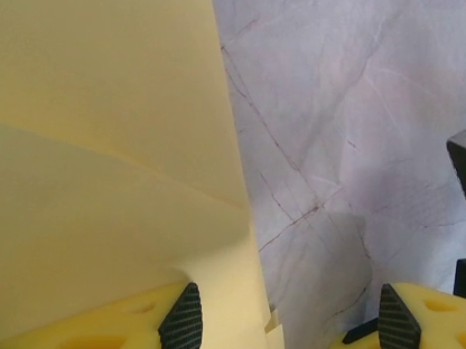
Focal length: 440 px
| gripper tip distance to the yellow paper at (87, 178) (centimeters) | 4.8 |
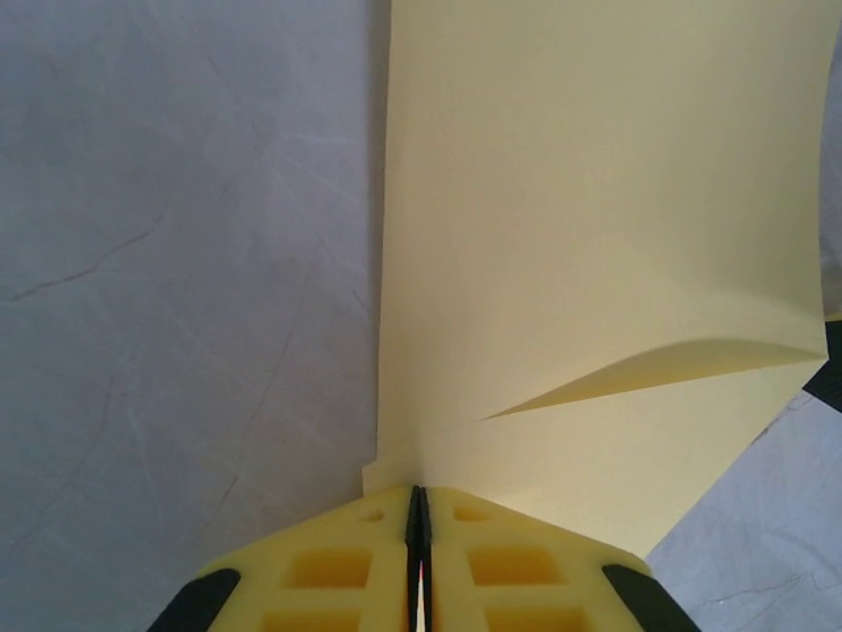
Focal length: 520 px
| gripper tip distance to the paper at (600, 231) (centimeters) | 6.0 |
